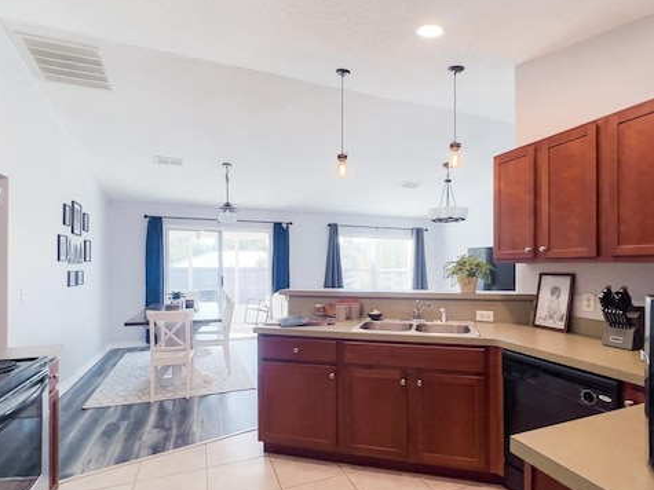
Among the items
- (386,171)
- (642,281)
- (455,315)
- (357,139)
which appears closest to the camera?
(642,281)

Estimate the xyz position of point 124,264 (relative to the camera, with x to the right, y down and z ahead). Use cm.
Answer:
(-348, 35, 672)

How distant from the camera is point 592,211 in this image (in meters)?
1.98

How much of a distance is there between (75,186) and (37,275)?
1617 millimetres

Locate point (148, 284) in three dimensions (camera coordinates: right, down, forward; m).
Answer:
(-3.06, 0.68, 6.66)

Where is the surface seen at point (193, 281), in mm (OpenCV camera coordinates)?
(-2457, 685, 7142)

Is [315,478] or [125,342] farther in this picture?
[125,342]

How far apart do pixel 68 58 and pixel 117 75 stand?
343mm

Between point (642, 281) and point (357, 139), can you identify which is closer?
point (642, 281)

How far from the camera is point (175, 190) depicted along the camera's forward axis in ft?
20.6

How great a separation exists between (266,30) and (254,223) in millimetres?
5254

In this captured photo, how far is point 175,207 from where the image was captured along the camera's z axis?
23.0 ft

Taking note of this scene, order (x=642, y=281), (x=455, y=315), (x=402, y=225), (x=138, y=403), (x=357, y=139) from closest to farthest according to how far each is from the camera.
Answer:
(x=642, y=281) → (x=455, y=315) → (x=138, y=403) → (x=357, y=139) → (x=402, y=225)

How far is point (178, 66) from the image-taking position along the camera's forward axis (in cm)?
324

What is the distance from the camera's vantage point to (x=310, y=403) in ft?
8.26

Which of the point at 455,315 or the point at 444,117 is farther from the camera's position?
the point at 444,117

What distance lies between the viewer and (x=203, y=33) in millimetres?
2379

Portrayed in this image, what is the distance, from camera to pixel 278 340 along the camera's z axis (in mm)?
2623

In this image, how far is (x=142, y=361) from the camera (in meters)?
5.35

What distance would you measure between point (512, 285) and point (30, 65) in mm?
5908

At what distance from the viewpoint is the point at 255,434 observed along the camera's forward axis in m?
2.99

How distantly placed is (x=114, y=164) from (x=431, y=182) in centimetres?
472

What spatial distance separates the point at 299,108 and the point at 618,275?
10.2 feet
